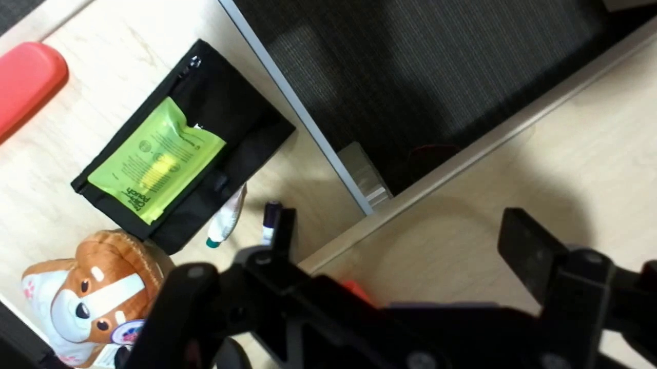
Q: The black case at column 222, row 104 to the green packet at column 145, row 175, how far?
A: About 8.6 cm.
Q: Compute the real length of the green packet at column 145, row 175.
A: About 8.6 cm.
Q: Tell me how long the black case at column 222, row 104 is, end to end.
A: About 16.6 cm.
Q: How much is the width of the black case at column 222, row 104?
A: About 10.2 cm.
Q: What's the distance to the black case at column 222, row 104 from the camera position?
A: About 30.7 cm.
